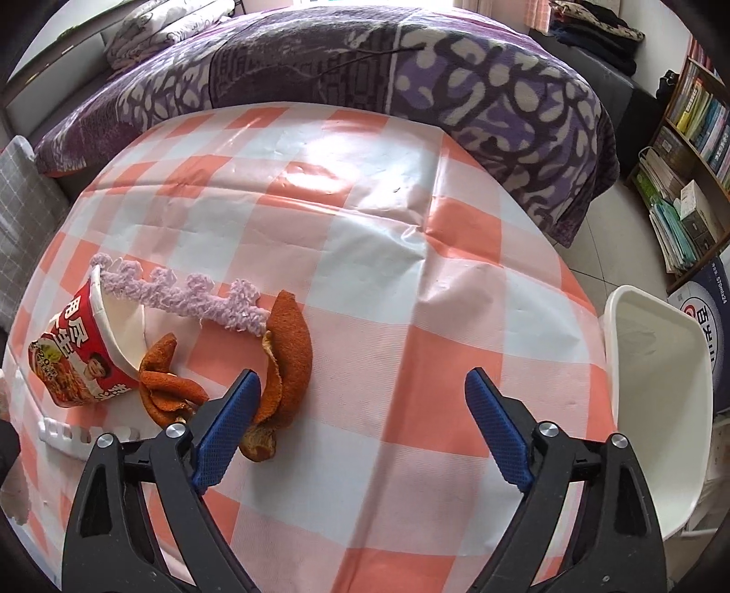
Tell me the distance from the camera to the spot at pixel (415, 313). about 0.138 metres
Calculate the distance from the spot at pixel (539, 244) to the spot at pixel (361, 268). about 0.143 metres
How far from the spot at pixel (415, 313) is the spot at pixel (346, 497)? about 0.095 metres
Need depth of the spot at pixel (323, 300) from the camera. about 0.146 metres
